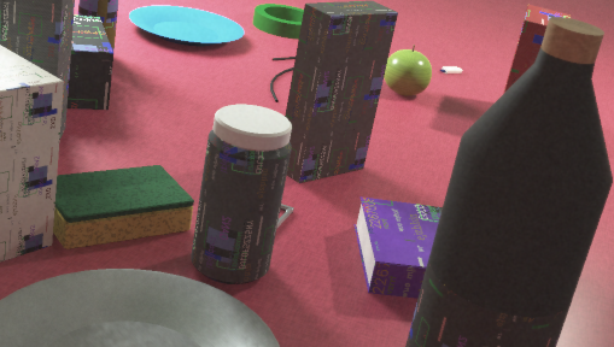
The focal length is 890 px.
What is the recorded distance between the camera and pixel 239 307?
0.69 m

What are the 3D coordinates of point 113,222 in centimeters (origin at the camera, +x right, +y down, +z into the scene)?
(-16.2, 4.1, 77.2)

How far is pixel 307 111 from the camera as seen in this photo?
36.18 inches

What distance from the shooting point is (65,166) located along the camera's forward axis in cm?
89.4

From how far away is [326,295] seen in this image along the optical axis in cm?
76.2

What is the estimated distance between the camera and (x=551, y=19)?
46.4cm

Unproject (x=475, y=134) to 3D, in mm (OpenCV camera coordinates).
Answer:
(93, -22, 485)

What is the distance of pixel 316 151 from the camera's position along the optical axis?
0.94 m

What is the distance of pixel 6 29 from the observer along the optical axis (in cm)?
84.7

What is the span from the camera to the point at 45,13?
2.763ft

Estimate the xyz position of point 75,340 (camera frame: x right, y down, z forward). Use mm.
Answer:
(-163, 118, 651)

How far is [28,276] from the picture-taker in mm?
718
